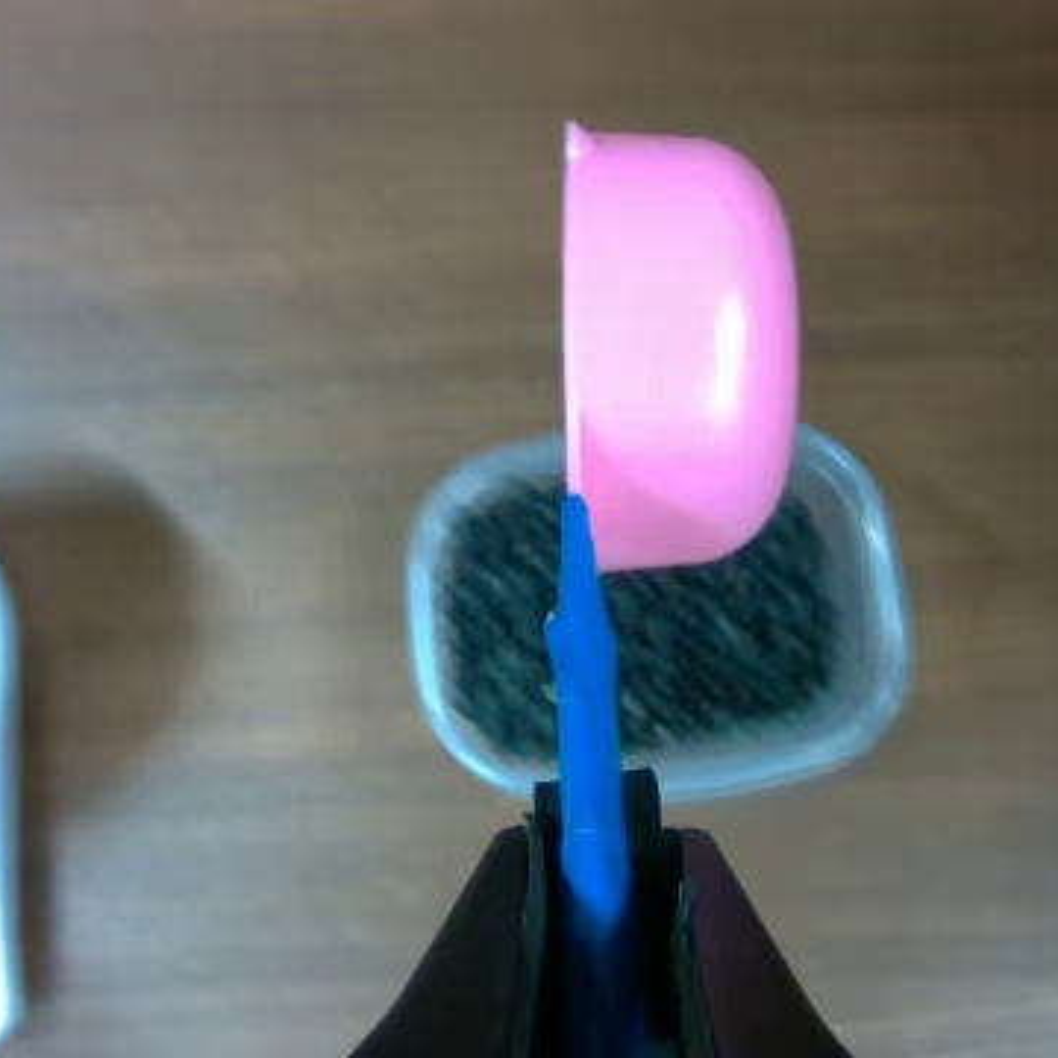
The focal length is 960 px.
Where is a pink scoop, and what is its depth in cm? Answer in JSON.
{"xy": [674, 236], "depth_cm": 13.6}
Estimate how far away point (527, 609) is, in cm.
31.7
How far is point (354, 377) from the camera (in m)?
0.405
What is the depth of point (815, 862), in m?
0.367
